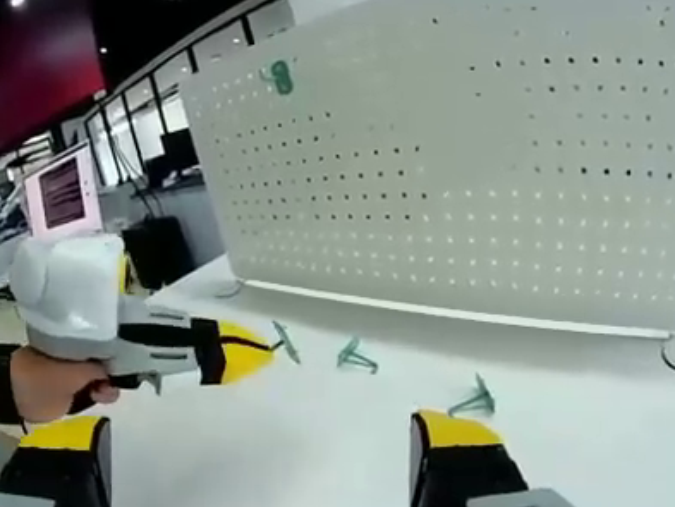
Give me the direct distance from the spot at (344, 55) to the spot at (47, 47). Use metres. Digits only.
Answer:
0.65
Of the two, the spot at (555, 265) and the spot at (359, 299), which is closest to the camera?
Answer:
spot at (555, 265)
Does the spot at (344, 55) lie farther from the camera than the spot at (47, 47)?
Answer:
Nope.
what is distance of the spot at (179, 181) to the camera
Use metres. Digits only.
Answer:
2.59
